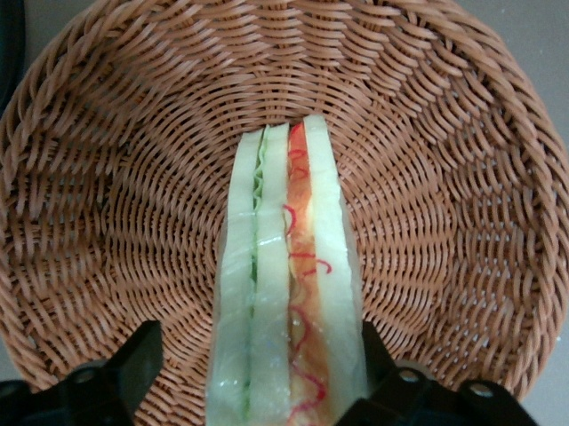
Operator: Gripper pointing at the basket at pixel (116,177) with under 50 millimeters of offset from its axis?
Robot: No.
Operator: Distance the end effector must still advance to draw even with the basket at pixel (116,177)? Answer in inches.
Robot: Approximately 2.1 inches.
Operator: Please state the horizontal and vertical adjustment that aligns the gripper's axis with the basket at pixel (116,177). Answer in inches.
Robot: Left 3.5 inches, then up 2.7 inches.
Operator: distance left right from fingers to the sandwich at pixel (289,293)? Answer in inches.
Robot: Right 0.5 inches.
